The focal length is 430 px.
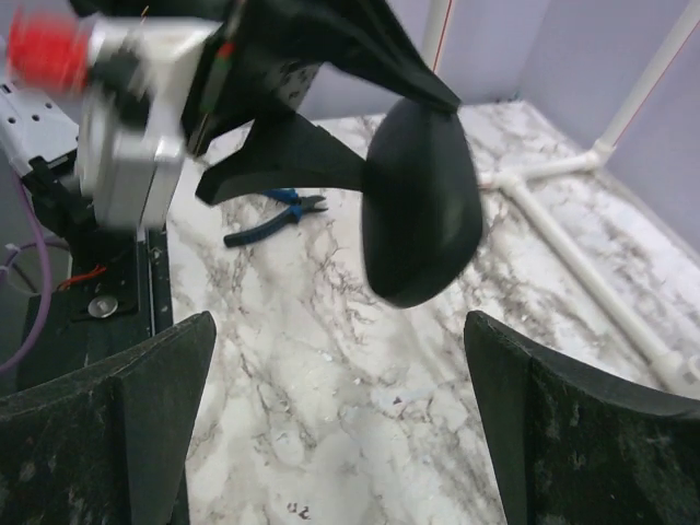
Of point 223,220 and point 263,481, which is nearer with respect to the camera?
point 263,481

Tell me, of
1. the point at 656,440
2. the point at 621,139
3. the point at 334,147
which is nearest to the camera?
the point at 656,440

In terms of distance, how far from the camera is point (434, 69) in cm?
45.8

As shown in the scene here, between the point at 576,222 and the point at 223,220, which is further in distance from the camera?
the point at 576,222

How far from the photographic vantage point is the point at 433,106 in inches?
8.74

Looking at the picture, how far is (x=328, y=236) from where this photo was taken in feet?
1.899

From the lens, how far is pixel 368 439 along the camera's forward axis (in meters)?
0.412

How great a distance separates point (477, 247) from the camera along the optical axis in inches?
6.42

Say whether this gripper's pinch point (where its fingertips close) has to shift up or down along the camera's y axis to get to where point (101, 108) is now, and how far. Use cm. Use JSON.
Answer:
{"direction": "up", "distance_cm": 6.7}

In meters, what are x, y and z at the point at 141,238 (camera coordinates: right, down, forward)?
(-0.268, -0.034, 0.539)

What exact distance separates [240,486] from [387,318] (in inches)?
9.10

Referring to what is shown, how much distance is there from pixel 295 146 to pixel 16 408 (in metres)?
0.199

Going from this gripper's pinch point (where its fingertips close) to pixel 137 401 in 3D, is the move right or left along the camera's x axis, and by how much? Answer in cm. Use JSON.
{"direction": "left", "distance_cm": 4.4}

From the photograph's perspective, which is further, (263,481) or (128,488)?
(263,481)

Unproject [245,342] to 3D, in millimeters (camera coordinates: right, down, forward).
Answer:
(-117, 84, 467)

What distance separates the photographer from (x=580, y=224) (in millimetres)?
642

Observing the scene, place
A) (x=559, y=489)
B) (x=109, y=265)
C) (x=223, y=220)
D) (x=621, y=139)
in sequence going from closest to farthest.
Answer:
(x=559, y=489) → (x=109, y=265) → (x=223, y=220) → (x=621, y=139)

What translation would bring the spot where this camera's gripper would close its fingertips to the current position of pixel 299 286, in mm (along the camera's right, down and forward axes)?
(-60, 5, 373)

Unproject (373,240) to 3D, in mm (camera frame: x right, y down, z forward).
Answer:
(10, -12, 207)

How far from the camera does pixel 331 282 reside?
20.85 inches

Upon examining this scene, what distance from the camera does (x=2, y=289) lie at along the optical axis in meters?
0.478

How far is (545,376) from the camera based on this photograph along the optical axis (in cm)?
8.6

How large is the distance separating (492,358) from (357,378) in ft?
1.146

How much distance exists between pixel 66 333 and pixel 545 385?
50.2 cm

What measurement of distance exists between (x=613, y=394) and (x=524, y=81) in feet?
3.169

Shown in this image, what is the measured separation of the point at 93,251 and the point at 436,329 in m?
0.398

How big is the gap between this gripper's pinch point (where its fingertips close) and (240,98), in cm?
11.3
